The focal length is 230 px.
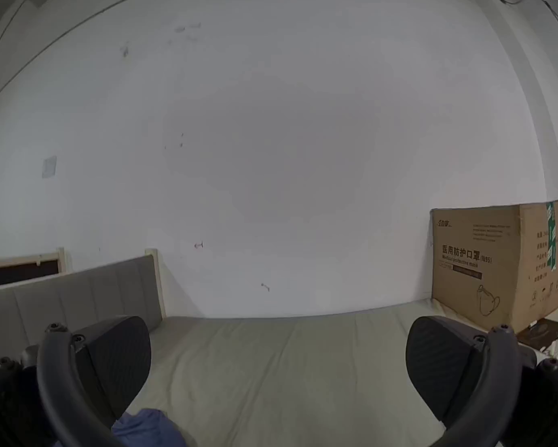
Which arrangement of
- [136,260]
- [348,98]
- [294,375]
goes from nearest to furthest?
[294,375]
[136,260]
[348,98]

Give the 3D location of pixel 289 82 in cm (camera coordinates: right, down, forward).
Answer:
(6.0, -76.6, 110.1)

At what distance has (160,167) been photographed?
1146mm

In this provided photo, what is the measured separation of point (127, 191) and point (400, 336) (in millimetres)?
1559

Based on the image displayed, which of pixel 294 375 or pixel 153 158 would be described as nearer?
pixel 294 375

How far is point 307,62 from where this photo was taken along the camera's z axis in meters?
1.091

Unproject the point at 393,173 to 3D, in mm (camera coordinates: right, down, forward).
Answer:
(601, -255, 1096)

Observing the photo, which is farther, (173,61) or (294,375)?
(173,61)

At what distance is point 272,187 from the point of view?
112.5cm

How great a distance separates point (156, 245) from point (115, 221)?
336 mm

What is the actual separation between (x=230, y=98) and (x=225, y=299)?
3.551ft

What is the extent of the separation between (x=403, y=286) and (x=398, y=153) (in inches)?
28.12

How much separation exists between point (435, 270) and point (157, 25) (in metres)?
2.502

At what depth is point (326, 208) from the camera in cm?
111.7

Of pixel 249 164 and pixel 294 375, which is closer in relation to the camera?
pixel 294 375

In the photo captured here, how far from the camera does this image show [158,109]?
1.139 m

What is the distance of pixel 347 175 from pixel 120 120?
1.435 metres

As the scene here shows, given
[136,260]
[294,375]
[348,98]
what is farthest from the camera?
[348,98]

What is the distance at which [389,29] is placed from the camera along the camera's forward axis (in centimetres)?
103.8

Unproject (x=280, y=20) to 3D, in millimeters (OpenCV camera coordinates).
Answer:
(9, -1293, 1085)

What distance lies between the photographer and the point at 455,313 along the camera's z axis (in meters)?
0.825

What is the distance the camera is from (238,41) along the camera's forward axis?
1106 mm

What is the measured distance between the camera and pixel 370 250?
1.112 m
